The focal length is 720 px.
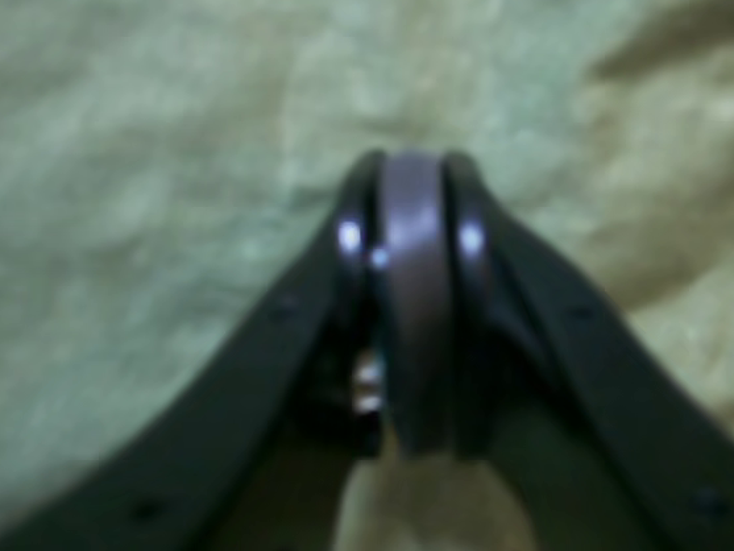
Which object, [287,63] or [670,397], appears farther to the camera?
[287,63]

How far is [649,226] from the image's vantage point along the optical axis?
0.119 metres

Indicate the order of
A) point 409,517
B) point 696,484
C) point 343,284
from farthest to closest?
point 409,517, point 343,284, point 696,484

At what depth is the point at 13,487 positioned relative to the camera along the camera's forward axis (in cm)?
12.2

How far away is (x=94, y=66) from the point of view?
112 mm

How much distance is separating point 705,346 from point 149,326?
0.097 metres

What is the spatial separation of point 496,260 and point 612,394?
1.07 inches

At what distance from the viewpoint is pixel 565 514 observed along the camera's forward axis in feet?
0.251

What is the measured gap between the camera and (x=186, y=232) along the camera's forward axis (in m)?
0.117

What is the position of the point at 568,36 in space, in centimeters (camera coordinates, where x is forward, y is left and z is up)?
(11.5, -3.3, 3.9)

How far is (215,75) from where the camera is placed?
114mm

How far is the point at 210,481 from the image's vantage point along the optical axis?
6.2 cm

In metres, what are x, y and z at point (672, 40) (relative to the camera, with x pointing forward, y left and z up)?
(0.116, -0.051, 0.040)

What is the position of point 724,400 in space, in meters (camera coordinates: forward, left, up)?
(0.128, -0.066, -0.023)

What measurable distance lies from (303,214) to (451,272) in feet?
0.116

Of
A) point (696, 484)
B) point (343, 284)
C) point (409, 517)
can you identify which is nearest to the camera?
point (696, 484)

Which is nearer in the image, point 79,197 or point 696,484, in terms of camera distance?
point 696,484

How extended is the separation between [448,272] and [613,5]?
57 mm

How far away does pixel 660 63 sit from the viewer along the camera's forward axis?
0.117m

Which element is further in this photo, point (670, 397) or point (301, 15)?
point (301, 15)

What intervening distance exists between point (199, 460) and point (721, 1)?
10.7 cm

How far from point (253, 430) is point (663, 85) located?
0.299ft

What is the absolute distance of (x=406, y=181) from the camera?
0.306 ft
